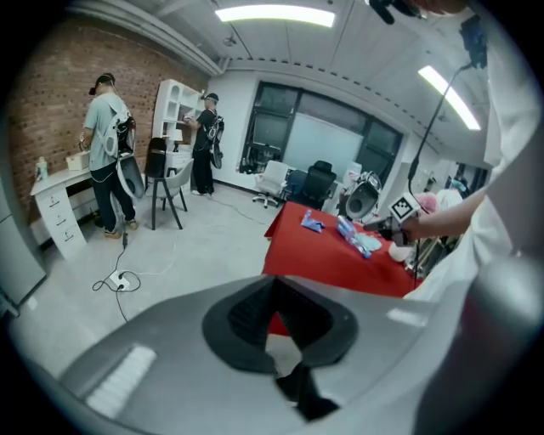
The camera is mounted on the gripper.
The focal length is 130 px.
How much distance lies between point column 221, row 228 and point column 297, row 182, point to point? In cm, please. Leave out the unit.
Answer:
170.3
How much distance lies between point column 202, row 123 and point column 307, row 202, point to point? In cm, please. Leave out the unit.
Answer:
206.6
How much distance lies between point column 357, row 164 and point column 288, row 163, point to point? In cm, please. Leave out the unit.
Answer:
149.2
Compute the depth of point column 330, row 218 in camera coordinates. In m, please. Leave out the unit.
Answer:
0.746
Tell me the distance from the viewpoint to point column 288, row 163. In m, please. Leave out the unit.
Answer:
2.905
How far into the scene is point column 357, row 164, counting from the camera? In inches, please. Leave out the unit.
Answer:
82.8
